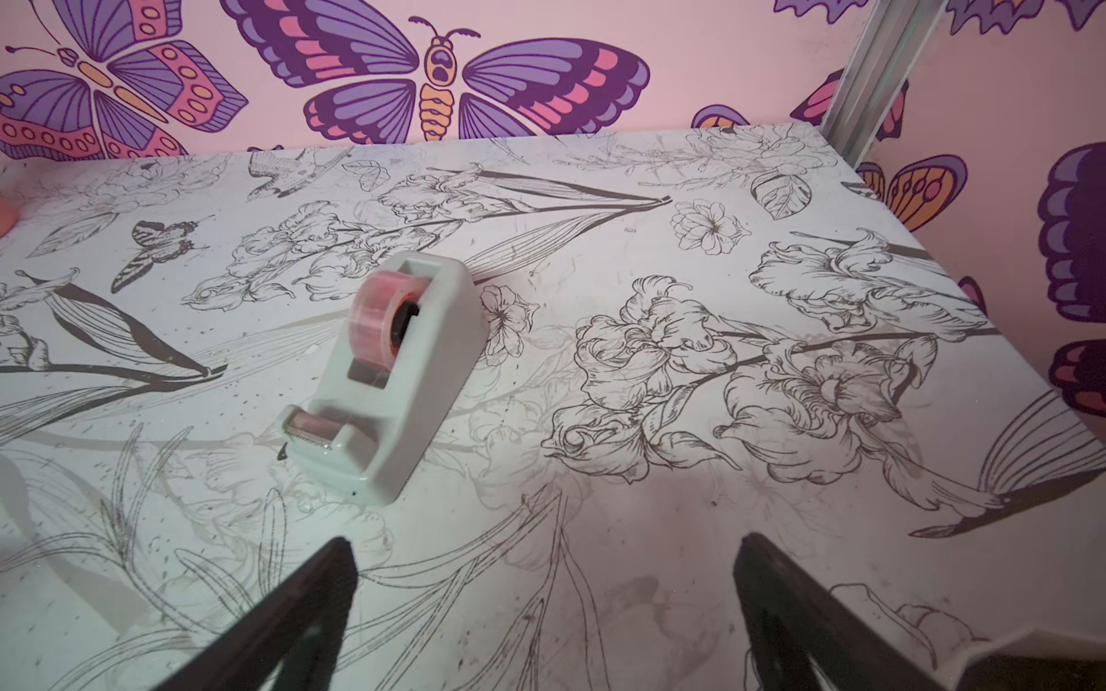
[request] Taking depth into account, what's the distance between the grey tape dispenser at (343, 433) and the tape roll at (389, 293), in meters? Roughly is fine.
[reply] 0.06
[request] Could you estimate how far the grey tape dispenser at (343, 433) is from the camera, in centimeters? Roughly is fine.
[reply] 16
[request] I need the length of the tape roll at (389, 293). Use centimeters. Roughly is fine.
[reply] 4
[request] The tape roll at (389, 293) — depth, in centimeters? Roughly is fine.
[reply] 18
